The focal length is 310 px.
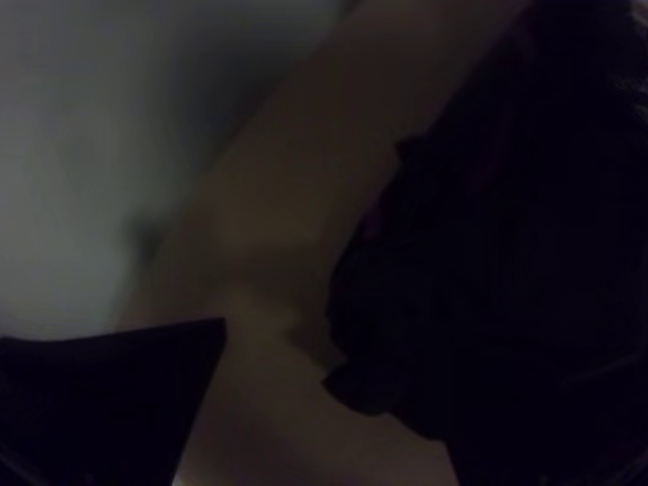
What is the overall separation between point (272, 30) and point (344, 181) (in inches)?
15.65

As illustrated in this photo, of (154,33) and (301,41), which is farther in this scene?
(301,41)

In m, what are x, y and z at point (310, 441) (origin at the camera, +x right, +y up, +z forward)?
(-0.010, -0.169, 0.226)

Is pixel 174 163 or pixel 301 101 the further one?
pixel 174 163

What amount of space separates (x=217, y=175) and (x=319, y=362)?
1.000 ft

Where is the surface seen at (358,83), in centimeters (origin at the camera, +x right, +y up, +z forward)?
(4.5, 20.4, 35.9)

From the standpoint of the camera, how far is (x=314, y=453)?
8.66 inches

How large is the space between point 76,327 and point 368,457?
0.62m

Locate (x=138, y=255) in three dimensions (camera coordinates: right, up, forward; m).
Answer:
(-0.359, -0.022, 0.524)

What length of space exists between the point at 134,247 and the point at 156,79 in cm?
30.9

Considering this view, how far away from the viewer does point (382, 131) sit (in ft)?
1.02

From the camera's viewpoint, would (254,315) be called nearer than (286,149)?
Yes

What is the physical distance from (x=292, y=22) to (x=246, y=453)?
685mm

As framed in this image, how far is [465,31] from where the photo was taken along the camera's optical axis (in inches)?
12.26

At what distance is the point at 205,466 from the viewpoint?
0.841ft

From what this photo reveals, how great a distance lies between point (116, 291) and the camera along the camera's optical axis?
520mm

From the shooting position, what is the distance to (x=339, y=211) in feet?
0.98

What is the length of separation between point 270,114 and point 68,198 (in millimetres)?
361

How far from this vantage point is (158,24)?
346 mm

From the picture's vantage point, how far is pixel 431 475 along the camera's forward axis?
0.571 ft

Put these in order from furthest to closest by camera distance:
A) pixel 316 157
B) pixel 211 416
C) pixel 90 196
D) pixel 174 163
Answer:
pixel 174 163 > pixel 90 196 > pixel 316 157 > pixel 211 416

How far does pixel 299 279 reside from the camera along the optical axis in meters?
0.29

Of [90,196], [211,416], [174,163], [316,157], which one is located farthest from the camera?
[174,163]
